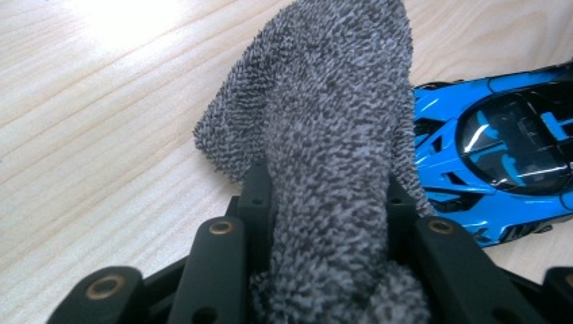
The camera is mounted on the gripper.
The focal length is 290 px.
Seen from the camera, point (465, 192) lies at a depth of 11 cm.
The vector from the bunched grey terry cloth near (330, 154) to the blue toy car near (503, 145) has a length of 9 cm.
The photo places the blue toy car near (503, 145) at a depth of 11 cm.
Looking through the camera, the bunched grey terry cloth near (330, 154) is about 7 cm away.
